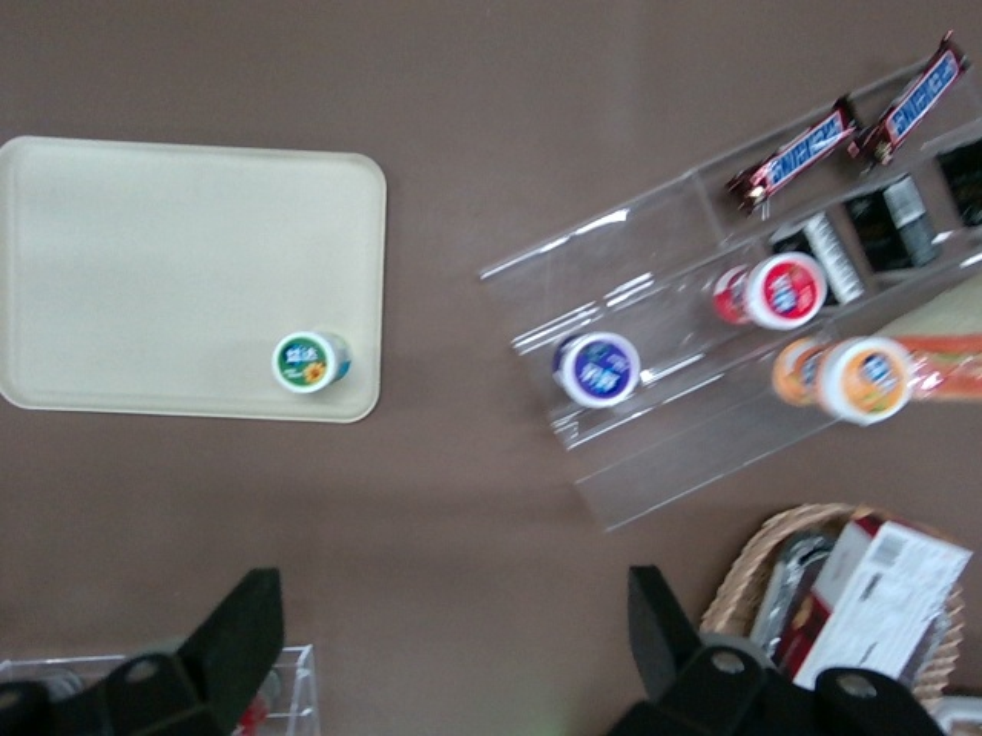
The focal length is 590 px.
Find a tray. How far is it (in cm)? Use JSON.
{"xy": [155, 261], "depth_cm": 58.7}
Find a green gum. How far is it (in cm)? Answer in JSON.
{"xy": [306, 359], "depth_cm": 51.9}
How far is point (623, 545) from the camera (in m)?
0.62
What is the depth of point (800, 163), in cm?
55.5
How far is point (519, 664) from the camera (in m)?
0.63
